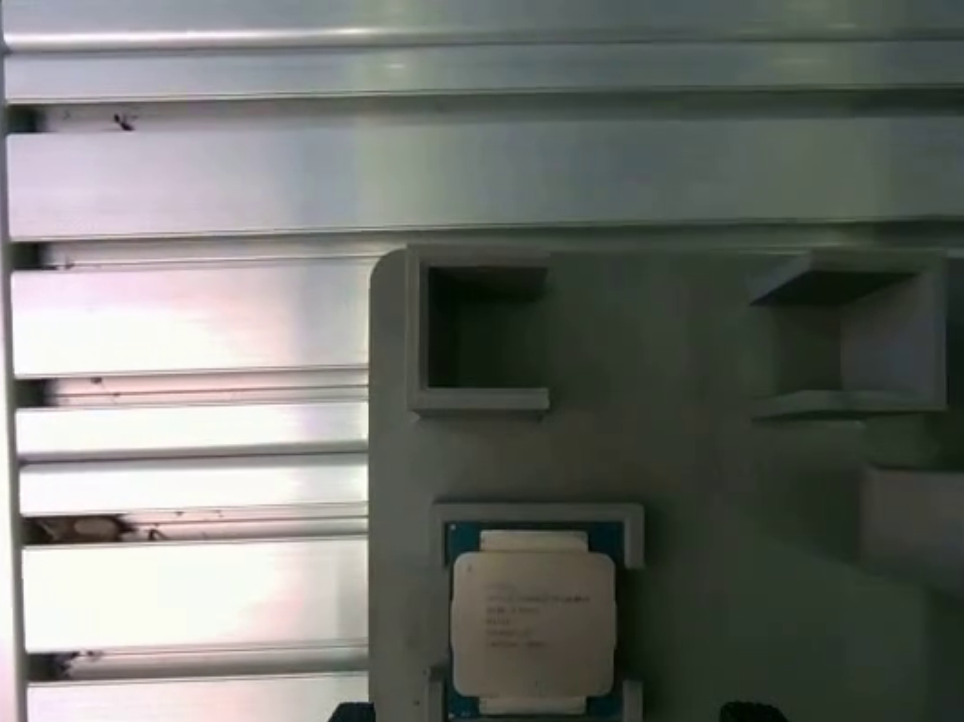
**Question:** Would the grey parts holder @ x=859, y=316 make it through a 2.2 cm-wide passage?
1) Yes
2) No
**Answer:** 2

